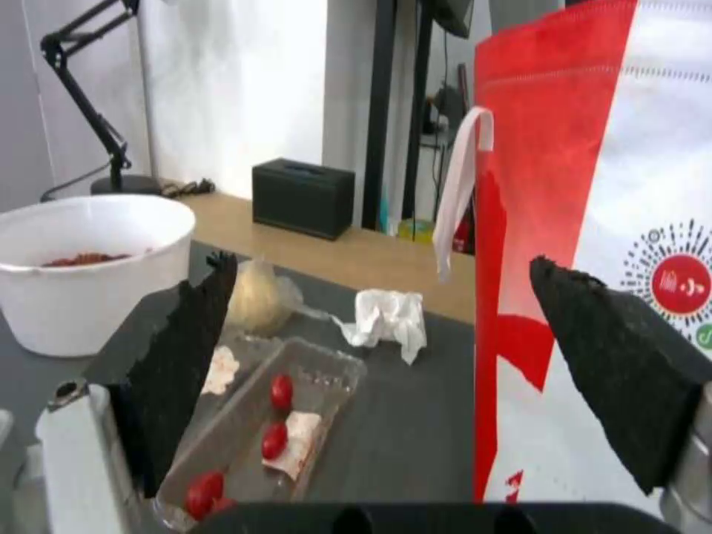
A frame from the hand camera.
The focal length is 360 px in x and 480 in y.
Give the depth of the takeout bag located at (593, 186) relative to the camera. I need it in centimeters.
Approx. 18.7 cm
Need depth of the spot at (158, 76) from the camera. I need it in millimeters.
Approx. 1000 mm
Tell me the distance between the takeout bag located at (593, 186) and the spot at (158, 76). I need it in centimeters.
Approx. 112.0 cm
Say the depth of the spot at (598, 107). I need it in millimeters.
Approx. 184 mm
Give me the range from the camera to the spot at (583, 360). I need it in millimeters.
Approx. 98 mm
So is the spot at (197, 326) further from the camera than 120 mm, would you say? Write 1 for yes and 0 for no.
0
